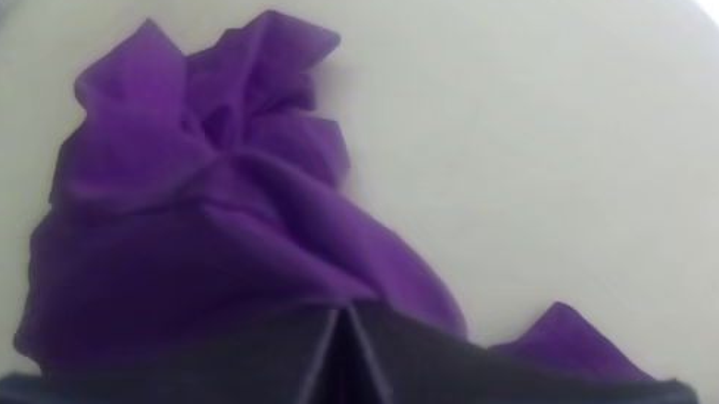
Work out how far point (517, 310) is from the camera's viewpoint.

~10.8 inches

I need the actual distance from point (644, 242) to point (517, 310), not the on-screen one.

~3.9 inches

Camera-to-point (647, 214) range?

~11.6 inches

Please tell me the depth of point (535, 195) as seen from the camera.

~12.0 inches

